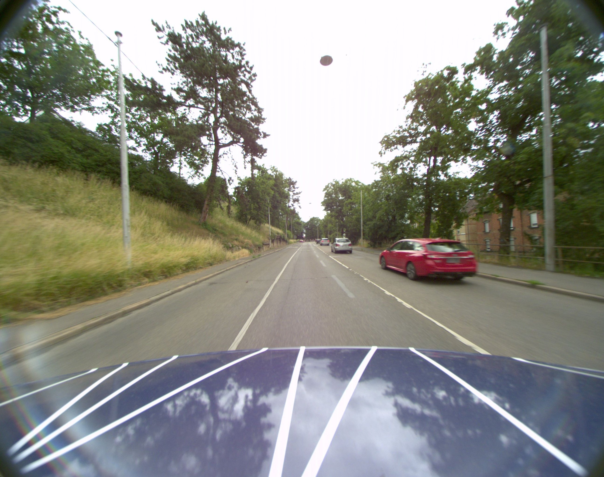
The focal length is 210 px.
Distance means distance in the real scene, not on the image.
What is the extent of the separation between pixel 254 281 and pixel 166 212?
47.4 ft

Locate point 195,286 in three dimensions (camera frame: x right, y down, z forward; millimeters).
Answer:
(-4271, 1808, 8377)

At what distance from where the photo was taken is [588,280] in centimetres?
648

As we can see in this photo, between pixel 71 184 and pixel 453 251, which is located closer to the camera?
pixel 453 251

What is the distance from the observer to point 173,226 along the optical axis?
17607mm

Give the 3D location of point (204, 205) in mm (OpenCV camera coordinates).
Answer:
(-11374, -4122, 24377)

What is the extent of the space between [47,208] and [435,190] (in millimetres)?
24275

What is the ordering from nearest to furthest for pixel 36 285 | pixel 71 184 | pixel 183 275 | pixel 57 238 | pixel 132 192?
pixel 36 285
pixel 57 238
pixel 183 275
pixel 71 184
pixel 132 192

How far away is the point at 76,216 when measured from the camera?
11591mm

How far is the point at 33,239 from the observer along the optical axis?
6894 mm

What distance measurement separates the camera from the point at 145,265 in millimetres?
8310

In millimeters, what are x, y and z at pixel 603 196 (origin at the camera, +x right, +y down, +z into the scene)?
(10436, -1541, 7369)

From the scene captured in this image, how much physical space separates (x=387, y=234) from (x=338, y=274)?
16.8 metres

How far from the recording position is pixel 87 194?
45.6 feet

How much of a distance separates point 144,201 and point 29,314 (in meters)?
16.0

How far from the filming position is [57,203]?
39.5 feet

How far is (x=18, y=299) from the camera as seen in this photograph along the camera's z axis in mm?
4415

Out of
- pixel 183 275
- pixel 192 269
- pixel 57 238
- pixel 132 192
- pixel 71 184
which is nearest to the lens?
pixel 57 238

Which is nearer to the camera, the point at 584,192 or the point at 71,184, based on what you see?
the point at 584,192

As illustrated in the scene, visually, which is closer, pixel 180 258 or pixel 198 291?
pixel 198 291

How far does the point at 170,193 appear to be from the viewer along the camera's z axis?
69.0 feet

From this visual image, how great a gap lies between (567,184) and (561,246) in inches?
99.0

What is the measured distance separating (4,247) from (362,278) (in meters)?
11.1
